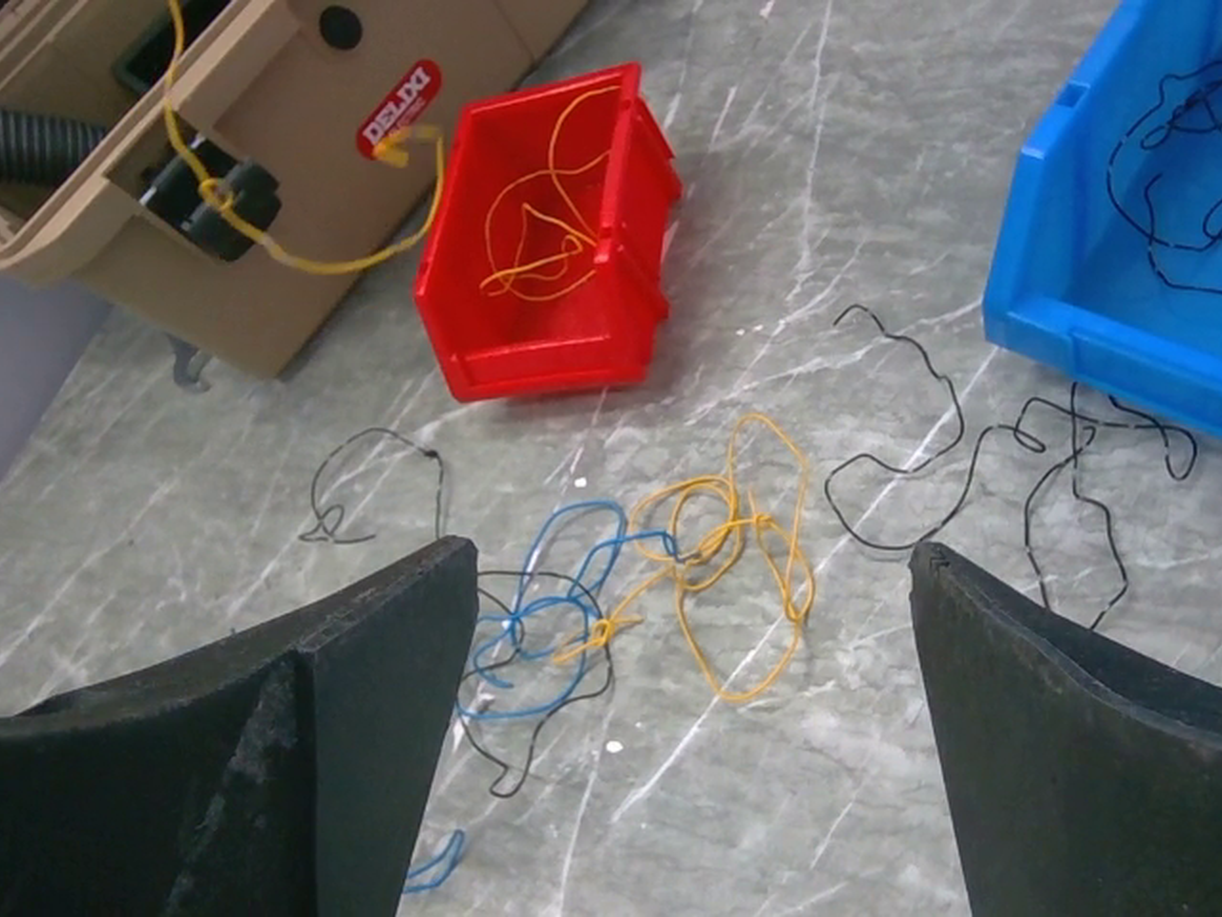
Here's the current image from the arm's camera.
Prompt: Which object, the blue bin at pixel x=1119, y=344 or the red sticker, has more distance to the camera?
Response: The red sticker

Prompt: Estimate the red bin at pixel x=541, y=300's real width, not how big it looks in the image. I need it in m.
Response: Around 0.14 m

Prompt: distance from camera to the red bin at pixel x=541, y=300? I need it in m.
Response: Around 0.52 m

